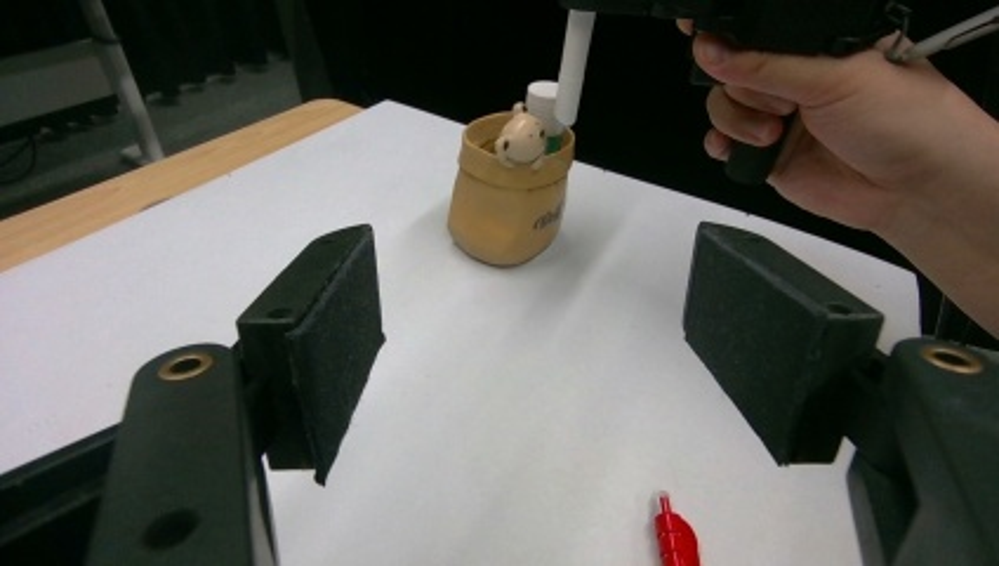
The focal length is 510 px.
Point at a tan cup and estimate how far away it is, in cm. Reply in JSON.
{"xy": [507, 199], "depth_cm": 31.4}
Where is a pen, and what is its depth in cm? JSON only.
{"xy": [675, 534], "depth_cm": 20.8}
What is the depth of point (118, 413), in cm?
24.4
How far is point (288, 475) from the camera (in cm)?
22.7
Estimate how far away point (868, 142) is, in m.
0.224
